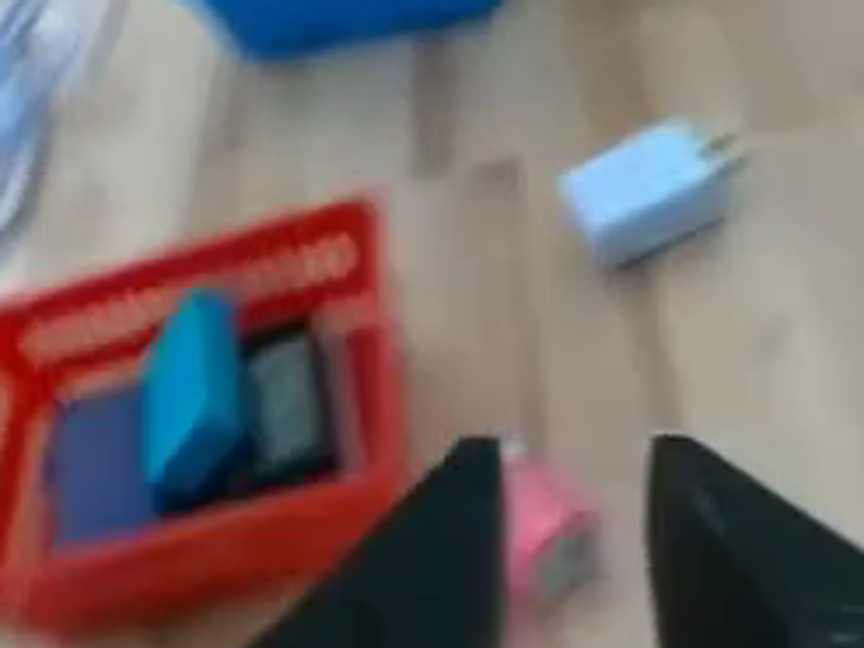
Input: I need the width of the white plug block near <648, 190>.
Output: about 0.038 m
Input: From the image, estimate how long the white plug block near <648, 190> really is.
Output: about 0.056 m
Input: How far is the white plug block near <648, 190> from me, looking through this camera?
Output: about 0.386 m
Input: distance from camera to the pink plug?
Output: about 0.310 m
